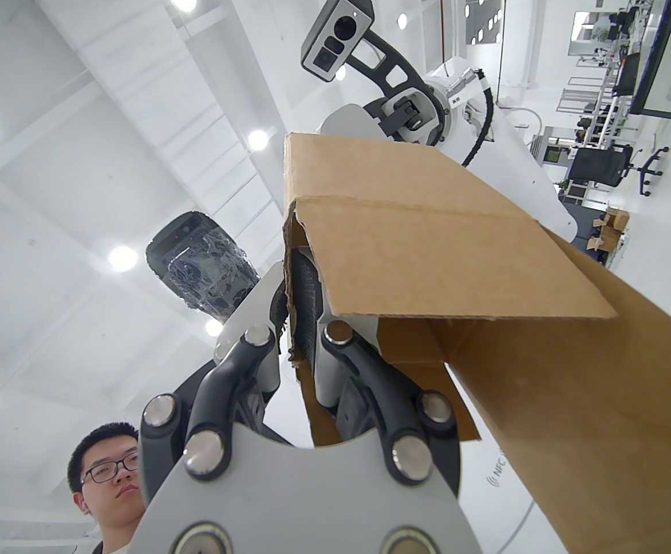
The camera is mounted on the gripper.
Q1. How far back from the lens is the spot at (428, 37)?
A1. 509.2 cm

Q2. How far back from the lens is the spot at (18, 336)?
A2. 220.1 cm

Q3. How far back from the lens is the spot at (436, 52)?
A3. 534.5 cm

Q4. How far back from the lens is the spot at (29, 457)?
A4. 256.2 cm

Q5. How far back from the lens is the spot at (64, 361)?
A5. 254.1 cm

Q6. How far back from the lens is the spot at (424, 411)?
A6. 7.0 cm

